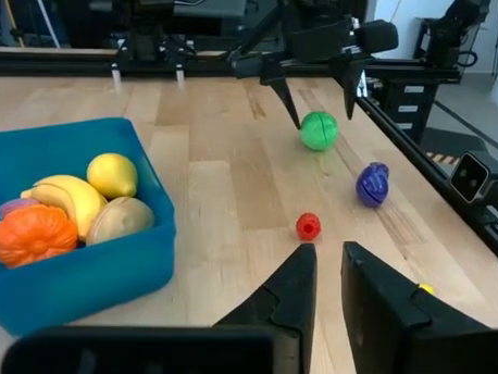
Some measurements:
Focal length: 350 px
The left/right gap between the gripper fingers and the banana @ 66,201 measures 201 millimeters to the left.
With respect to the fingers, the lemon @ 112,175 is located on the left.
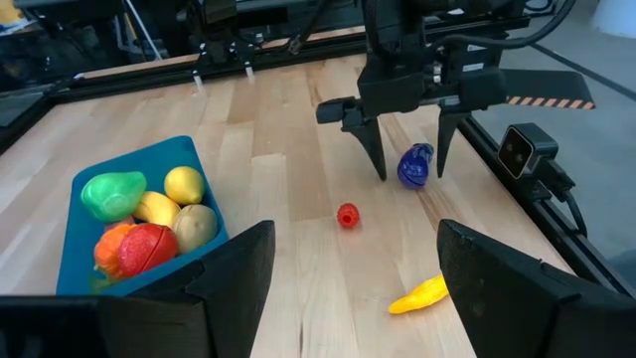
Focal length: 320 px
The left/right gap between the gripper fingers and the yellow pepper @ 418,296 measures 64 millimeters to the right.
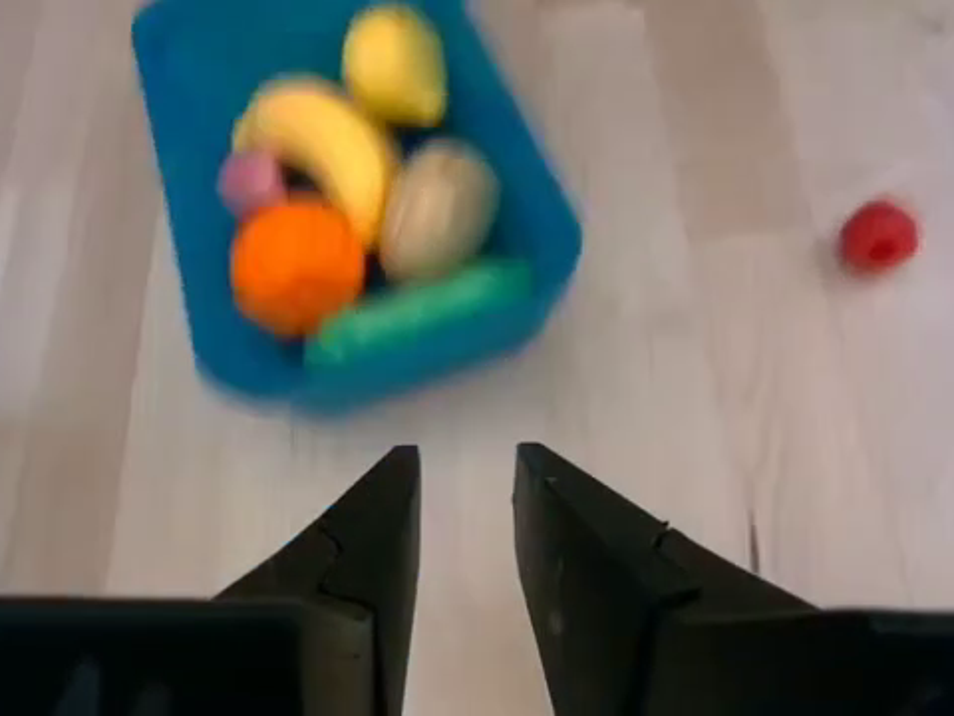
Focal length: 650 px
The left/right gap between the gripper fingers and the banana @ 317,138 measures 41 millimeters to the left.
